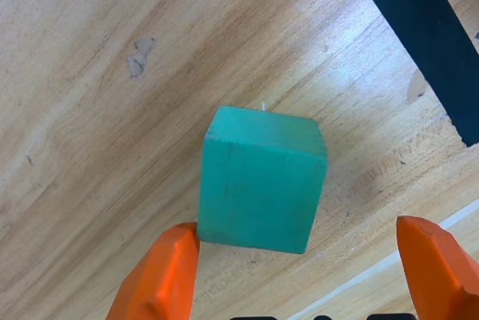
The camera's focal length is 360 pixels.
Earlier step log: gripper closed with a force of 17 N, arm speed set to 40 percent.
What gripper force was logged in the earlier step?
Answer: 17 N
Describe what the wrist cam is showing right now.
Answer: A teal-green block sits on a wood-grain surface between two orange gripper fingers, with a black strip at the upper right.
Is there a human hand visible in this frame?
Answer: No, there's no human hand in view.
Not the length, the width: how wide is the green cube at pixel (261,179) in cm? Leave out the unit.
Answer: 4.0
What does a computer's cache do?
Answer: It keeps frequently used data close at hand so it can be accessed faster.
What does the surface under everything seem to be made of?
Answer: It looks like wood, or a wood-grain laminate.
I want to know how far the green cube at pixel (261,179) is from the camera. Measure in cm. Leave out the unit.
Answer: 11.9
